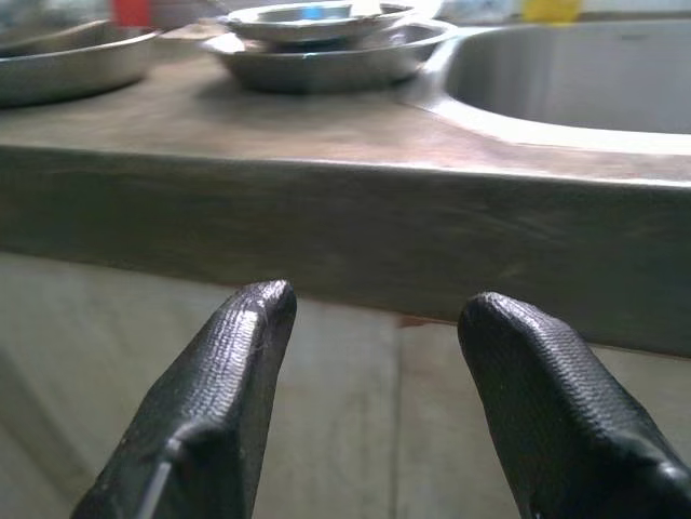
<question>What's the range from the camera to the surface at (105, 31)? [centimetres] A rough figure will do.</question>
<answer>approximately 34cm</answer>
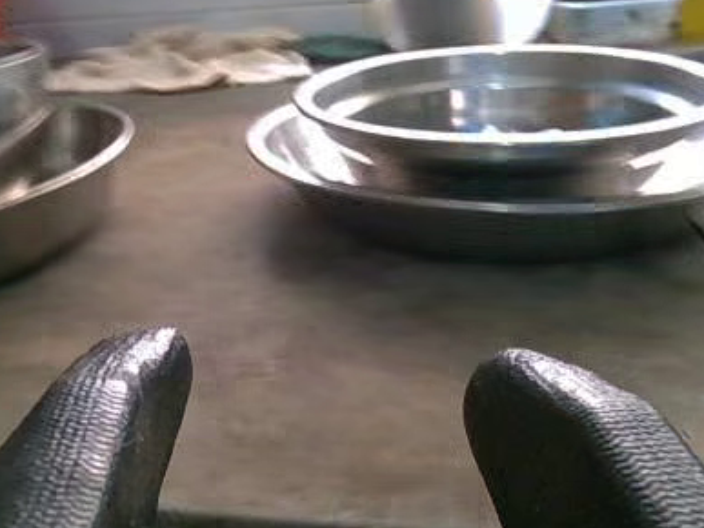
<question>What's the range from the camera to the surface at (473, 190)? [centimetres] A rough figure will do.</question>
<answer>approximately 22cm</answer>
